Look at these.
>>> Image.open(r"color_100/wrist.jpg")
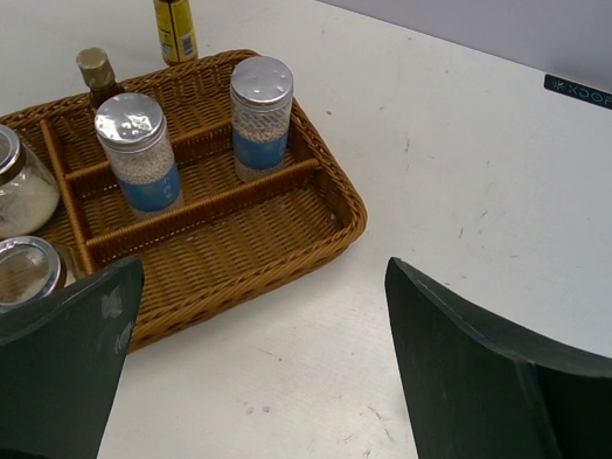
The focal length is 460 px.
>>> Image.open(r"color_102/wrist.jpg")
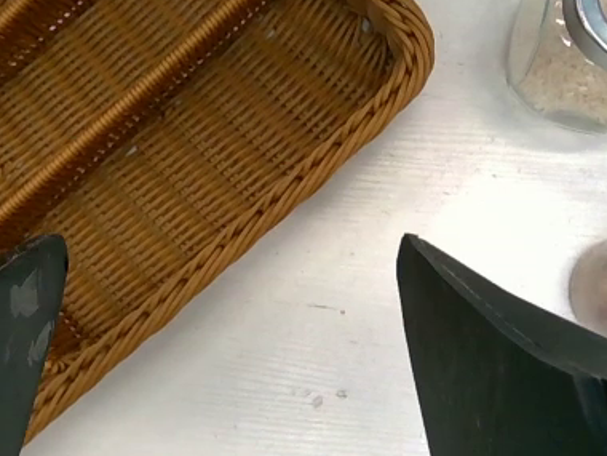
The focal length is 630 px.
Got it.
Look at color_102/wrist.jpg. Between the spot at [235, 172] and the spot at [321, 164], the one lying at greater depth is the spot at [235, 172].
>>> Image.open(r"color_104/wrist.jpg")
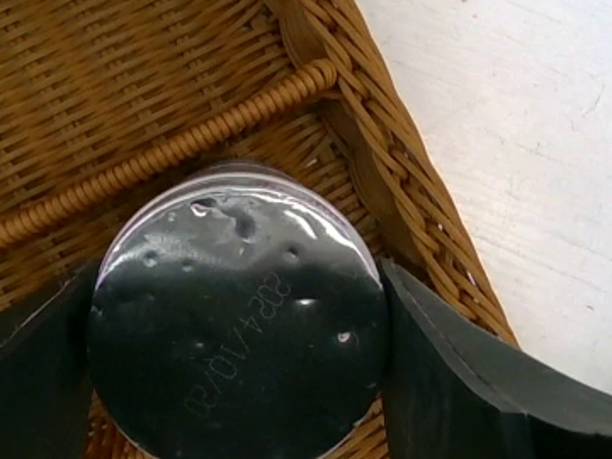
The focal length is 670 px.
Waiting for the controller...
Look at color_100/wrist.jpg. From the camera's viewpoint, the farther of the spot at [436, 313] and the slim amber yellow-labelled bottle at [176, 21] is the slim amber yellow-labelled bottle at [176, 21].
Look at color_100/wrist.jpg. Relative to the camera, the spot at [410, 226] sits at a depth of 542 millimeters.
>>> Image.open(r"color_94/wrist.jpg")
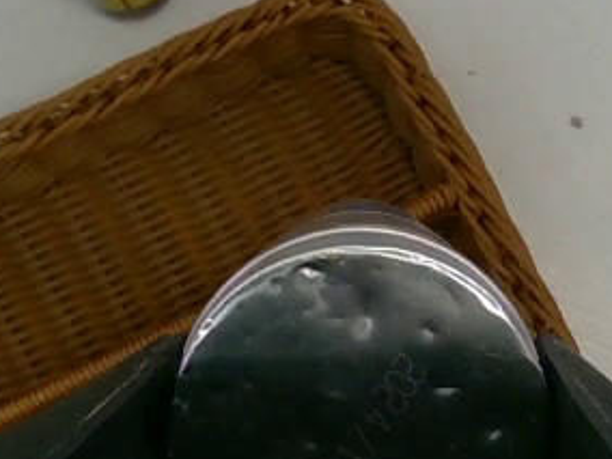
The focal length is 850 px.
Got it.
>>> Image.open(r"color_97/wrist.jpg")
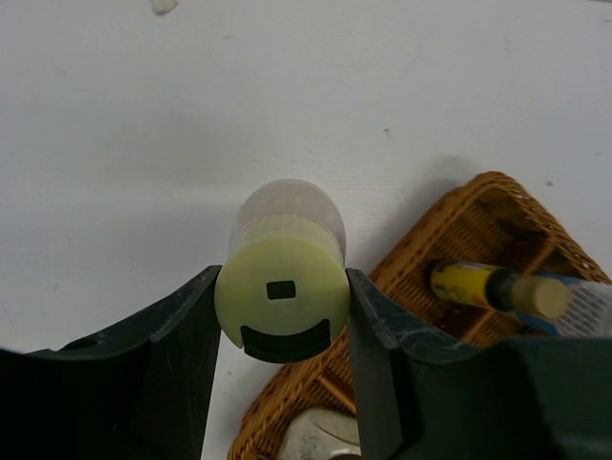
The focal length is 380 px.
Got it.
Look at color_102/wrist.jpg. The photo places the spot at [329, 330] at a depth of 381 millimeters.
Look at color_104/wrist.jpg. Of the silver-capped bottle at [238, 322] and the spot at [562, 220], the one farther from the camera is the spot at [562, 220].
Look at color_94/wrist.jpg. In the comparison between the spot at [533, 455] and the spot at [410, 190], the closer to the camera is the spot at [533, 455].
